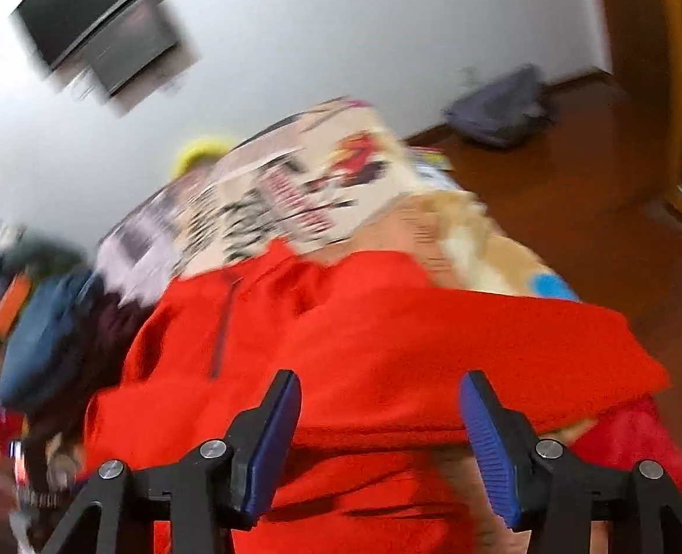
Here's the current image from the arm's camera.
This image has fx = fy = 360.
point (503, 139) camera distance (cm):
122.0
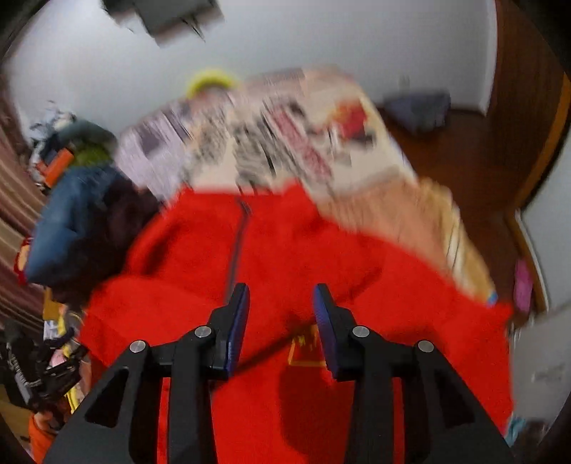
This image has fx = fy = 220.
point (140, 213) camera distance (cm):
30.6
